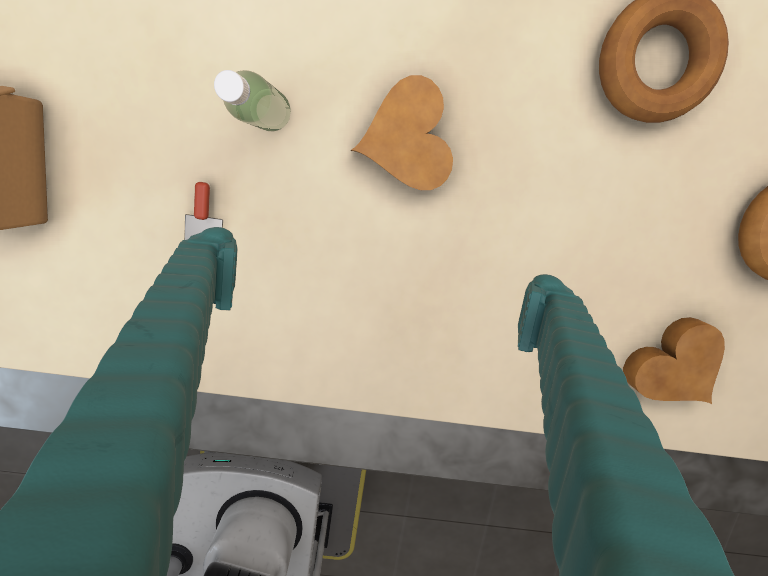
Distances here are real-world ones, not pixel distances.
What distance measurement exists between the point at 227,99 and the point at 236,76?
2.2 centimetres

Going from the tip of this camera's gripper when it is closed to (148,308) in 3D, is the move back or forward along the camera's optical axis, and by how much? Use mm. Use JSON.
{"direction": "back", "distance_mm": 153}

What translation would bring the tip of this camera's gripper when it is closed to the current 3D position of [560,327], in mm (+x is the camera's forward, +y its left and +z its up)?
(-95, -85, -21)

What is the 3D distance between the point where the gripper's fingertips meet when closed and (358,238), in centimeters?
33.1

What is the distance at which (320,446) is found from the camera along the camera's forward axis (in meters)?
0.717

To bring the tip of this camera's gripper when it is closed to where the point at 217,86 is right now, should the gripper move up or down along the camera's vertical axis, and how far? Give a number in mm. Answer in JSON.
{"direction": "up", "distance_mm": 186}

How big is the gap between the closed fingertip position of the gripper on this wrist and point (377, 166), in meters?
0.339

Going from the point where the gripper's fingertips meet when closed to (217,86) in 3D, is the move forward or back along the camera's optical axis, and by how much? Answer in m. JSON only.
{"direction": "forward", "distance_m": 0.113}

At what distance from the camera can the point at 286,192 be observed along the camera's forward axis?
60.8cm

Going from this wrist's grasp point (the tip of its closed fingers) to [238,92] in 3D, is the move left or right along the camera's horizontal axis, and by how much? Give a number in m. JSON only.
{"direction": "left", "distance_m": 0.134}

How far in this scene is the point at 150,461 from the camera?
0.261ft

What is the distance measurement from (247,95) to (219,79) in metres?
0.028

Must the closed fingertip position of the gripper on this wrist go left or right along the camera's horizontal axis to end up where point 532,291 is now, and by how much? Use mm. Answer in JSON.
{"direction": "right", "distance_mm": 90}

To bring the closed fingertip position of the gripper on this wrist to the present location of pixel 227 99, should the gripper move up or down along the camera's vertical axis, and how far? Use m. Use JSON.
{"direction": "up", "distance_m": 0.175}

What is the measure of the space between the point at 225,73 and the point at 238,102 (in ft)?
0.087

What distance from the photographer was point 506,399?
27.20 inches

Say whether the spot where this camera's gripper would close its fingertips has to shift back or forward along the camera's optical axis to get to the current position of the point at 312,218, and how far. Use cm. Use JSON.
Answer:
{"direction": "forward", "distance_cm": 31.4}

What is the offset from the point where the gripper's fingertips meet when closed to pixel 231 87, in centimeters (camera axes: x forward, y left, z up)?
(11.3, 14.1, 18.6)

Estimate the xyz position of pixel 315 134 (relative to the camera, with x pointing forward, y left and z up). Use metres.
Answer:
(0.590, 0.091, 0.204)

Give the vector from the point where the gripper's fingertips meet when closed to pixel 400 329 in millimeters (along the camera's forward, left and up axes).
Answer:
(357, -27, -64)
